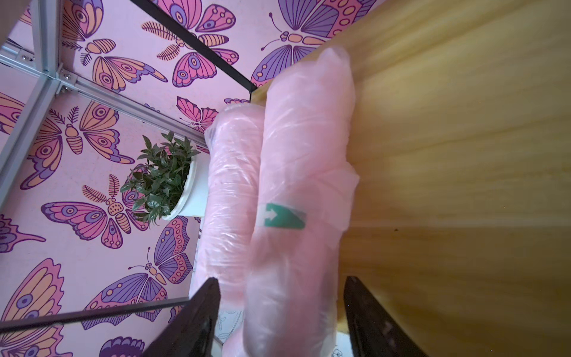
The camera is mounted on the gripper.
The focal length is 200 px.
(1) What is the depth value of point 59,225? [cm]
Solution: 44.3 cm
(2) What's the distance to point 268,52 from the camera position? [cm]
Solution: 40.5 cm
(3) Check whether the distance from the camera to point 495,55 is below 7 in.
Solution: yes
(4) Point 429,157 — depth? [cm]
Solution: 10.0 cm
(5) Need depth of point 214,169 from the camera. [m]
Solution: 0.151 m
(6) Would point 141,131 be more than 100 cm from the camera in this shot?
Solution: no
